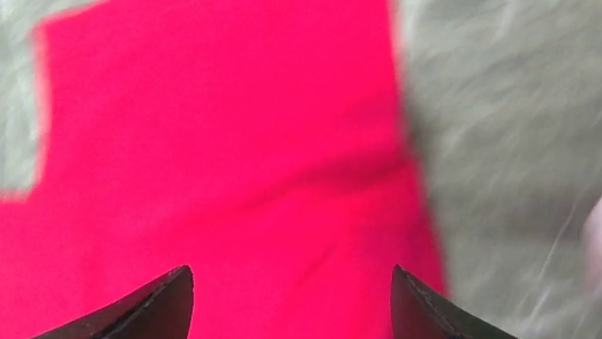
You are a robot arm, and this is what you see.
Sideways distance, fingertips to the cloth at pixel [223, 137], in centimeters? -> left: 3.7 cm
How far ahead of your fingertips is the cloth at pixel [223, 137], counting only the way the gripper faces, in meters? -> about 0.098 m
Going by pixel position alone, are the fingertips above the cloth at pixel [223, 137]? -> no
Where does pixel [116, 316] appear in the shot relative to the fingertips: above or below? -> below
